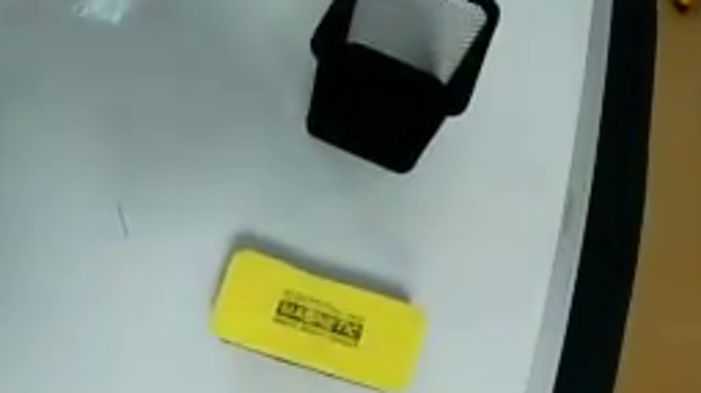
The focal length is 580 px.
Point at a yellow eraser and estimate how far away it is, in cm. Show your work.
Position in the image: (336, 328)
Edges: (222, 290), (417, 355)
Size in the image = sqrt((417 - 222)^2 + (355 - 290)^2) = 206 px
True size ≈ 10.8 cm
Depth = focal length * true size / size in the image = 580 * 10.8 / 206 = 30.4 cm
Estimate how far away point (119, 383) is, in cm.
28.5
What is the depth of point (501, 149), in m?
0.378
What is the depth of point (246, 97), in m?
0.346
